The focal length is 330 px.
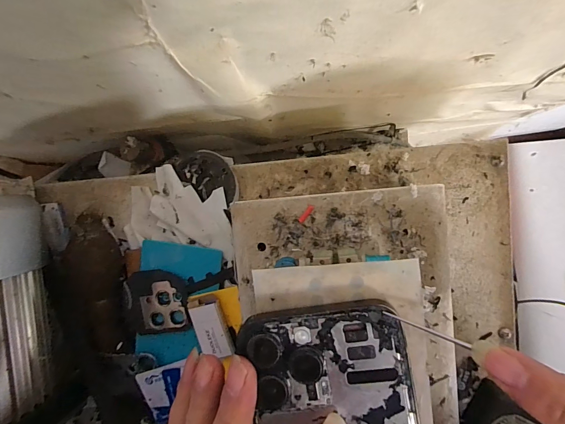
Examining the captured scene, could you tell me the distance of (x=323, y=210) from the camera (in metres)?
0.210

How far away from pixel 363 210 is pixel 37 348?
265mm

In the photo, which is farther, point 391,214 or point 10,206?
point 10,206

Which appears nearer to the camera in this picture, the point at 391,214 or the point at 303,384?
the point at 303,384

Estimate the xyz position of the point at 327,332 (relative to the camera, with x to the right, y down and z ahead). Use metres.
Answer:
(0.021, 0.055, 0.153)

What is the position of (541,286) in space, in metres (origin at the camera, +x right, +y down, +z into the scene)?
(0.543, 0.156, 0.692)

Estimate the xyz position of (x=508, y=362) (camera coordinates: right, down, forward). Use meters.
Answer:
(0.086, 0.057, 0.125)

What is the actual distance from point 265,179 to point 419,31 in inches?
6.14

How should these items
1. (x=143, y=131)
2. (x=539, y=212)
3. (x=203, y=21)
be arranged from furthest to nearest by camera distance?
(x=539, y=212) > (x=143, y=131) > (x=203, y=21)

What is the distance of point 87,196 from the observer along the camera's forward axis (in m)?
0.318

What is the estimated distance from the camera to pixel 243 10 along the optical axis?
16.9 centimetres

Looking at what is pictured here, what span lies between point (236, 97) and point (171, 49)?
0.263 feet

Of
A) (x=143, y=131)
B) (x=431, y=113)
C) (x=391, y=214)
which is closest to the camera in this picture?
(x=391, y=214)

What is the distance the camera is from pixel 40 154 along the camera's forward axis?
0.435 meters

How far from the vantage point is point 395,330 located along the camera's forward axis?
148mm

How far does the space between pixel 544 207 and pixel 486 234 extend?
1.800 feet

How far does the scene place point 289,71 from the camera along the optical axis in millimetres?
251

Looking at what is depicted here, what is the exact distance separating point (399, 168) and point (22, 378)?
12.83 inches

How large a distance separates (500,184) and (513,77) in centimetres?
10.4

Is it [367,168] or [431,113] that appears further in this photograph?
[431,113]

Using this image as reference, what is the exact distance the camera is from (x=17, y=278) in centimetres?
24.3

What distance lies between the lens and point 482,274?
0.269 meters

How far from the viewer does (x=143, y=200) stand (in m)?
0.310
